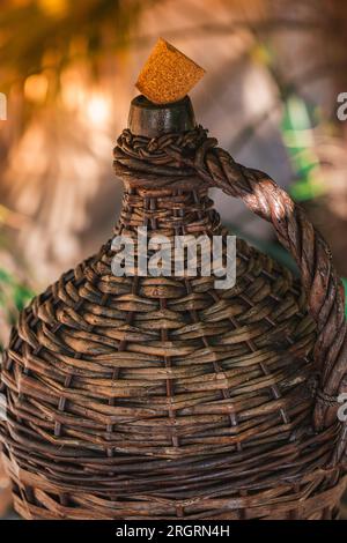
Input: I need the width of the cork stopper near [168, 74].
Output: 3.4cm.
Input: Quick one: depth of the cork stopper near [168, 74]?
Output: 81.0cm.
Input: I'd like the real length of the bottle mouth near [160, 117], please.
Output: 4.2cm.
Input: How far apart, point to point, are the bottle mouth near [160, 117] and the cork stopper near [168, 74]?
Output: 2.9cm.
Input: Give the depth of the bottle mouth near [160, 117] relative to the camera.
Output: 82.1cm.
